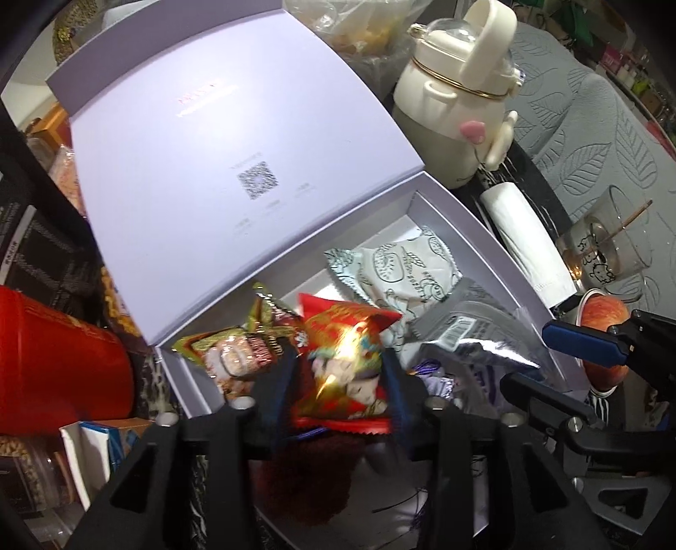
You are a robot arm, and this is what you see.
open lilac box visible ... True.
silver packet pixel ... (469, 339)
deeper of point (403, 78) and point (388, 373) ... Point (403, 78).
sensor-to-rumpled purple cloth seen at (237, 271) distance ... Rumpled purple cloth not found.
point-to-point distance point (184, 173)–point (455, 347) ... 17.6 cm.
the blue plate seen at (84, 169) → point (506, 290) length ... Not in frame.
